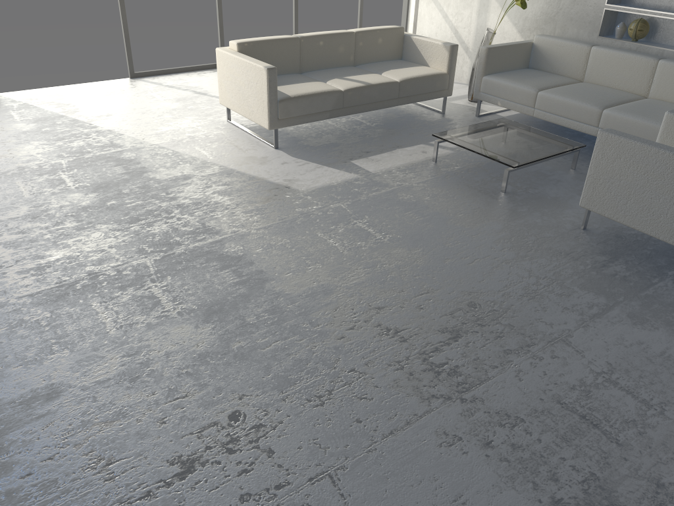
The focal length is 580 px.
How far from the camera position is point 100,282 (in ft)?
8.92

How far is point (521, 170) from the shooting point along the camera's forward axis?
4108 mm

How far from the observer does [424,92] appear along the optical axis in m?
4.95

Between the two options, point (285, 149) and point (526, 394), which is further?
point (285, 149)

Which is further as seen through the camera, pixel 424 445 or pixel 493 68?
pixel 493 68

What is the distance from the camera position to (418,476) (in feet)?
6.00

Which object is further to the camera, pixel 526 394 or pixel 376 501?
pixel 526 394

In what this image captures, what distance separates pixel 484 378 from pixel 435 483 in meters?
0.55

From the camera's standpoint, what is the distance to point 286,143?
14.6 feet

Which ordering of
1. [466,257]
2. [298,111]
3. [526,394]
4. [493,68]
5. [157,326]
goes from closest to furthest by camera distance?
1. [526,394]
2. [157,326]
3. [466,257]
4. [298,111]
5. [493,68]

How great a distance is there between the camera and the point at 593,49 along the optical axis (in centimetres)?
476

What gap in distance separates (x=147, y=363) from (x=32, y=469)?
0.54 metres

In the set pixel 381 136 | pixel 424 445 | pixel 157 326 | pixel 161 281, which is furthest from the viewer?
pixel 381 136

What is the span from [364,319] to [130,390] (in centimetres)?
98

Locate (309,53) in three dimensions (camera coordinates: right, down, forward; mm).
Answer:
(-231, -1644, 4820)

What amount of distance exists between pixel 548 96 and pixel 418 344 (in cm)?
296

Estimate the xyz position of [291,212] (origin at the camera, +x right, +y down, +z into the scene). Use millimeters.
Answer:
(-264, -237, 3416)

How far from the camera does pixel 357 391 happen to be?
84.6 inches

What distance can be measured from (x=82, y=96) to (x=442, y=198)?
3616 millimetres

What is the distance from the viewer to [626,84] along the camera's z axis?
15.1ft

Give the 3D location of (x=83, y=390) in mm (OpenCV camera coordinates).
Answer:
(-915, 496, 2109)

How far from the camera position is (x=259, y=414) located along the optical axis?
204 centimetres

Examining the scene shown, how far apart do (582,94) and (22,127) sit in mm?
4351
